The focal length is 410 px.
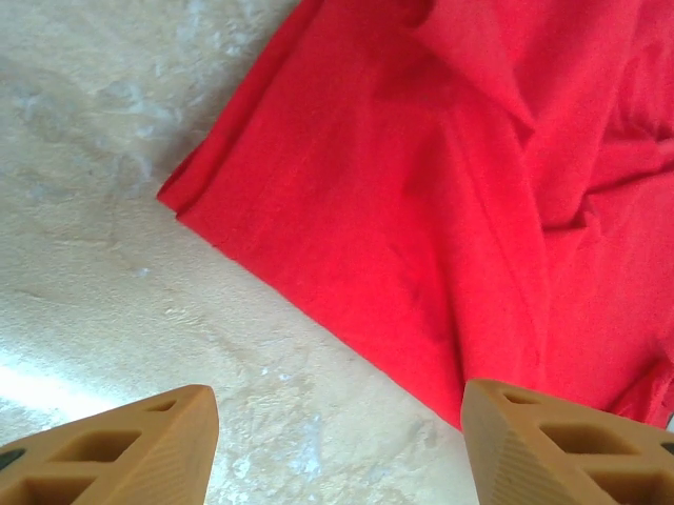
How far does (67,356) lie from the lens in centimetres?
11.1

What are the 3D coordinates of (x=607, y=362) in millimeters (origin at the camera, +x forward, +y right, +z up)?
(331, 223, -92)

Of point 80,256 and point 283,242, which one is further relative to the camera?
point 283,242

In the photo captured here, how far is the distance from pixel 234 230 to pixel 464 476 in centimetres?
24.0

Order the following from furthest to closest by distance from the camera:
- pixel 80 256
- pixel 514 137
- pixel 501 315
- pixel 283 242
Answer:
pixel 501 315 > pixel 514 137 > pixel 283 242 > pixel 80 256

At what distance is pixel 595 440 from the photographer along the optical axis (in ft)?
0.230

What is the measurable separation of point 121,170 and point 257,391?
0.089 meters

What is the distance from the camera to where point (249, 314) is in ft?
0.454

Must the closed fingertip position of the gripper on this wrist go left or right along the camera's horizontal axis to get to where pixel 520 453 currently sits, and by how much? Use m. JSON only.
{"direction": "right", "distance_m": 0.030}

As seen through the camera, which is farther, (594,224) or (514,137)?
(594,224)

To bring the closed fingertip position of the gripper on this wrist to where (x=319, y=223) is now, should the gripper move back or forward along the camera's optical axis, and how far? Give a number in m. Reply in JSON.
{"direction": "forward", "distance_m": 0.037}

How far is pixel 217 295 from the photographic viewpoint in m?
0.130

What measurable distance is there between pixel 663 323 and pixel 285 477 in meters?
0.393

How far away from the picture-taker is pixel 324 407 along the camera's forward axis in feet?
0.564

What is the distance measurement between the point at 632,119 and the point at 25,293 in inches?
11.71

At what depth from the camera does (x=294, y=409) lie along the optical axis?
0.533ft

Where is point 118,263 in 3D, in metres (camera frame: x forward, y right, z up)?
(0.111, -0.058, -0.004)

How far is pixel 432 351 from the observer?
179 millimetres

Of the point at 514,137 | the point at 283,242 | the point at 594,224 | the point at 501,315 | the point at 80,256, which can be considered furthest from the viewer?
the point at 594,224

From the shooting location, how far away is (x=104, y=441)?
0.073 meters

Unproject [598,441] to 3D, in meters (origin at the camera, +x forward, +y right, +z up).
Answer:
(0.069, 0.045, -0.033)

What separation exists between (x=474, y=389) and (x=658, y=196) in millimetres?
292

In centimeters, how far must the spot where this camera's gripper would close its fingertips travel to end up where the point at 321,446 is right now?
9.9

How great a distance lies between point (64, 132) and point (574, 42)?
193mm

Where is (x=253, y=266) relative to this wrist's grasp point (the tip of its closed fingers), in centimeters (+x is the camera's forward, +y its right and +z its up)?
(2.8, -2.4, 2.9)

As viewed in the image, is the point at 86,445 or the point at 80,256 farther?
the point at 80,256

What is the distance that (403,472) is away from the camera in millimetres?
221
